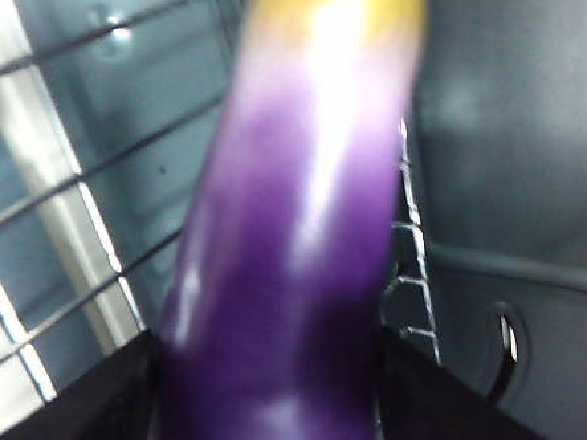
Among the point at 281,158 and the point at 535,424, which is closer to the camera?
the point at 281,158

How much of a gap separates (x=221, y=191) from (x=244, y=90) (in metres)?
0.018

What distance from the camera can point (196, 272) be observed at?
0.101m

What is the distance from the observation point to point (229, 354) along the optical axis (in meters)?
0.098

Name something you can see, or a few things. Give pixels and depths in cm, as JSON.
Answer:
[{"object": "eggplant", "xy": [288, 286], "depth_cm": 9.8}]

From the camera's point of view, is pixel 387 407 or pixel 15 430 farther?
pixel 387 407

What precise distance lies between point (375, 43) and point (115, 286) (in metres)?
0.151

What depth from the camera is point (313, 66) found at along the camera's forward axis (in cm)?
9.7

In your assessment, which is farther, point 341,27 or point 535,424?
point 535,424

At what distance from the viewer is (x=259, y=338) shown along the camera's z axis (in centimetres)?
9.8

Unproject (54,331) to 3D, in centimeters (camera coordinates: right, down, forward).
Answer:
(-8.1, 3.8, 20.0)

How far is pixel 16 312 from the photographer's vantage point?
189 mm

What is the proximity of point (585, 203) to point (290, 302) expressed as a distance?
21.3 centimetres

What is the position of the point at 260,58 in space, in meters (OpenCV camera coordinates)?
(-0.006, -0.027, 0.100)

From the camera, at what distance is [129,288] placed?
0.696 feet

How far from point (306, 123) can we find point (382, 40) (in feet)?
0.063

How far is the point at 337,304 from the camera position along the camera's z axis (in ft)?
0.328

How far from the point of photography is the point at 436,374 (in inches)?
3.93
